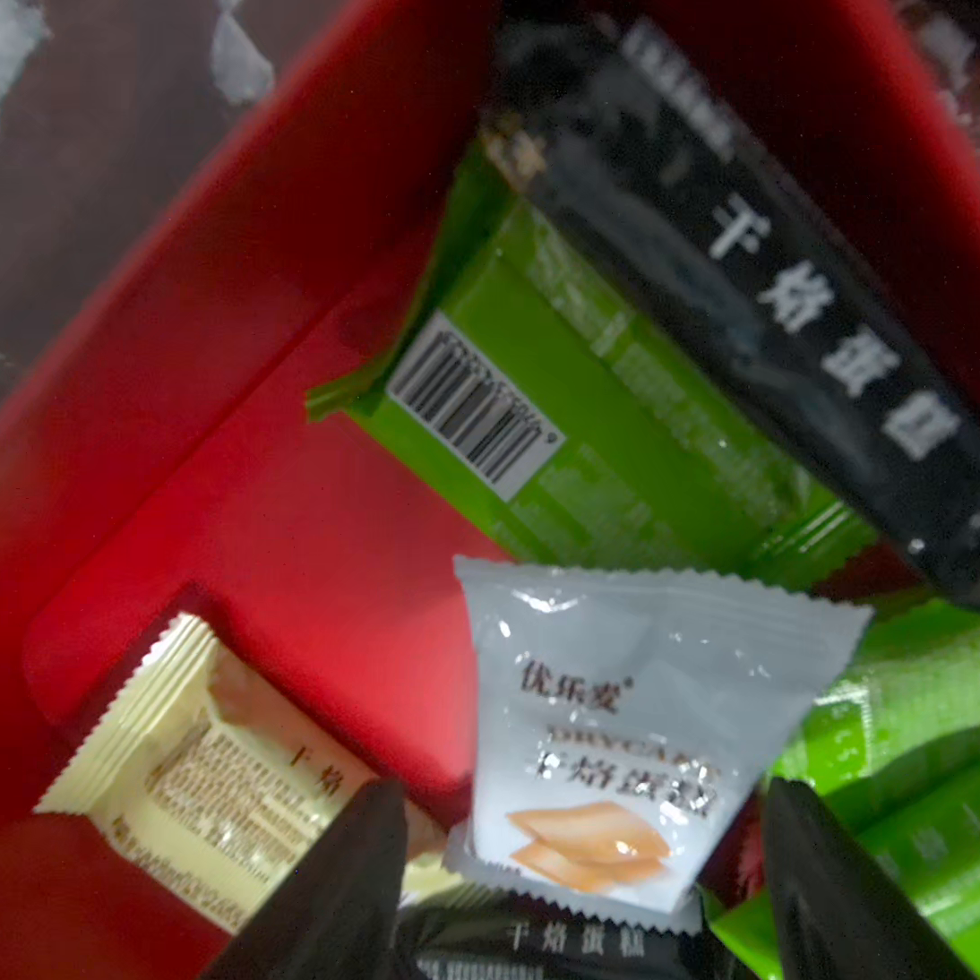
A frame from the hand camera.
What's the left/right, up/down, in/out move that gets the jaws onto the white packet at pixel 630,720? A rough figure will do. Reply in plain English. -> In the tool frame, the white packet at pixel 630,720 is offset from the fingertips by 1 cm to the right, 1 cm up and 1 cm forward.
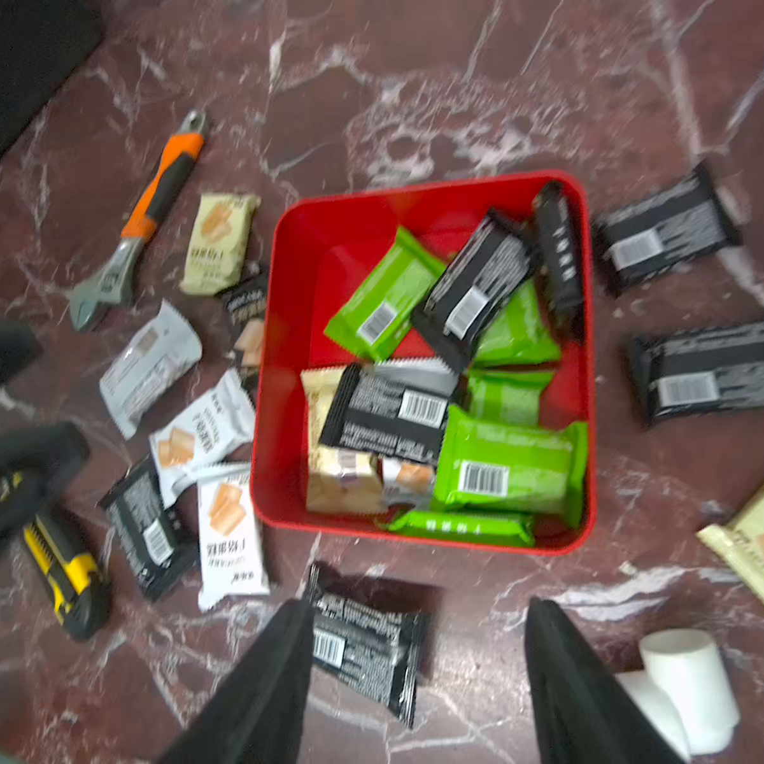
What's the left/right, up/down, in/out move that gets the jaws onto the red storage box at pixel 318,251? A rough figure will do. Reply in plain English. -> In the tool frame, the red storage box is offset from the fingertips by 7 cm to the left, 2 cm up and 26 cm forward.
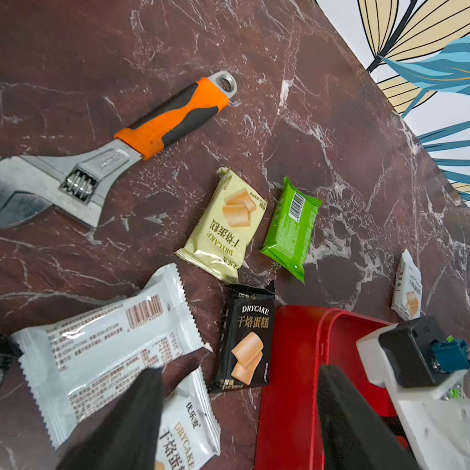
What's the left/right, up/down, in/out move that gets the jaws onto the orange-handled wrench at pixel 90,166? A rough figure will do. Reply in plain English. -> In the tool frame, the orange-handled wrench at pixel 90,166 is offset from the fingertips by 9 cm to the left, 3 cm up and 11 cm forward.
